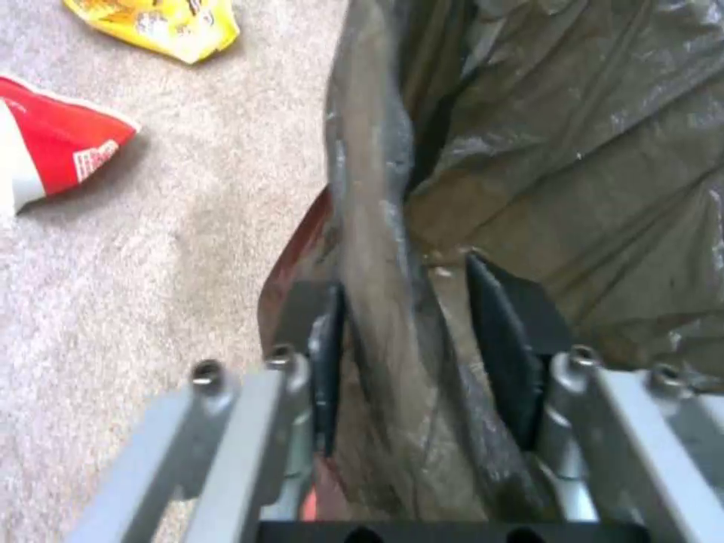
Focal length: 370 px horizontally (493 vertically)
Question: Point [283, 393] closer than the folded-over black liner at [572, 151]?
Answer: yes

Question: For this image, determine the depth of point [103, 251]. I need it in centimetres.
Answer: around 30.5 centimetres

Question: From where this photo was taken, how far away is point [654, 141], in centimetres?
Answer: around 20.7 centimetres

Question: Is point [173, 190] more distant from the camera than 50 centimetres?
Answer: no

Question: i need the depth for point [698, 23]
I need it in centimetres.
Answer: around 17.9 centimetres

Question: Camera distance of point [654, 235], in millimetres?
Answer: around 220 millimetres

